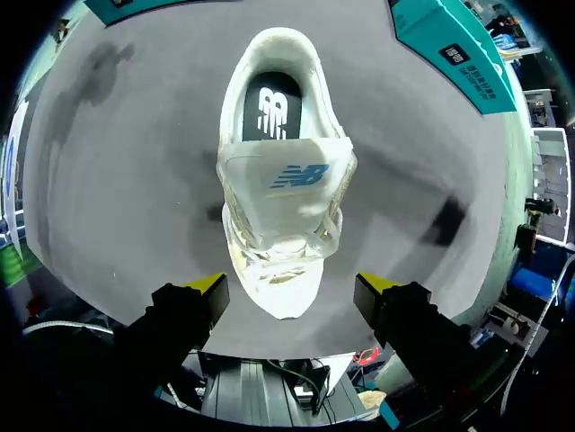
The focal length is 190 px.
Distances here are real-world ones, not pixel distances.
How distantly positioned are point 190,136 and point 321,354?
413mm

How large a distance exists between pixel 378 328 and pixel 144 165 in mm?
287

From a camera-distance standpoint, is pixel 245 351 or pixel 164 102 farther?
pixel 245 351

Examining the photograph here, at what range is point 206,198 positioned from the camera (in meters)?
0.213

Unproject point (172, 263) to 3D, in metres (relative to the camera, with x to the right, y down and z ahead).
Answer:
(-0.163, 0.076, 0.214)

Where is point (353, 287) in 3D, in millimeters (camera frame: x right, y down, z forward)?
(95, 124, 264)

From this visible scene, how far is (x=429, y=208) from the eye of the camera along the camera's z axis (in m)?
0.273

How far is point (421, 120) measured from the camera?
0.247 meters

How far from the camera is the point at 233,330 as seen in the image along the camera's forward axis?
0.242m

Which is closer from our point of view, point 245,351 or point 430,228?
point 245,351

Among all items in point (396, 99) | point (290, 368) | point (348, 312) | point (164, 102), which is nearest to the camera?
point (164, 102)

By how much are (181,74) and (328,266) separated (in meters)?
0.340

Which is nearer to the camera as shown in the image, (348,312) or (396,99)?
(396,99)

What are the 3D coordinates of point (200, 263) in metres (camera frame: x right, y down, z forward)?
(-0.119, 0.073, 0.222)

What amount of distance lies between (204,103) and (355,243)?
0.275 m

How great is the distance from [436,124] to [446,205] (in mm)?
157

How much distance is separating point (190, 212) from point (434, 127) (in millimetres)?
417

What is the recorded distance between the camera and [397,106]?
0.775 ft

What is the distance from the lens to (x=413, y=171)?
25.6 centimetres

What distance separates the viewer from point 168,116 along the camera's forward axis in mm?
188

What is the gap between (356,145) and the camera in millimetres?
234

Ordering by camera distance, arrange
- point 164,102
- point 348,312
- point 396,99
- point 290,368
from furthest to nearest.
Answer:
point 290,368 → point 348,312 → point 396,99 → point 164,102

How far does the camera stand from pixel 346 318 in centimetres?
27.2
